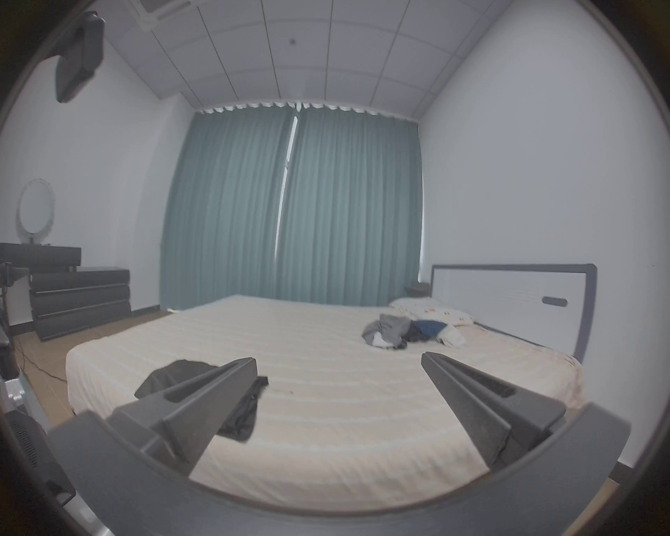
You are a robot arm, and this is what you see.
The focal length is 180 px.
How far is pixel (379, 120) from me, looking through this camera?
A: 1.0m
B: 2.0m

B

Tell me the distance between the camera and pixel (425, 237).
A: 2.0m
B: 3.7m

A

how far is it pixel (425, 237) to pixel (195, 255)
A: 2.8m
B: 0.9m
C: 1.6m
D: 4.8m

A

Pixel (333, 298) — depth?
A: 2.0m
B: 4.4m
C: 0.9m

A

is pixel (206, 194) closer than 1.4m to the camera
A: No
B: Yes

A

